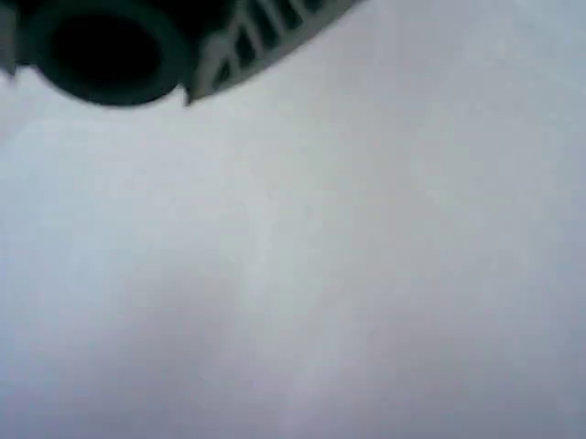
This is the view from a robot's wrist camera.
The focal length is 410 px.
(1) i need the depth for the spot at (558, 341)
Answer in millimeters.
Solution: Approximately 221 millimeters.
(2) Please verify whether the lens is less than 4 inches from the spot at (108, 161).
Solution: no
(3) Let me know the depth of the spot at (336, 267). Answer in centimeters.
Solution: I'd say 21.1 centimeters.
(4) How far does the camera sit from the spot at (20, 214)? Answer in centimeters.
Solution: Roughly 21.0 centimeters from the viewpoint.
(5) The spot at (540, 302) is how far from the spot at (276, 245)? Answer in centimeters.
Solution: Roughly 13.7 centimeters.
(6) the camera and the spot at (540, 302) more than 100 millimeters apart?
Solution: yes
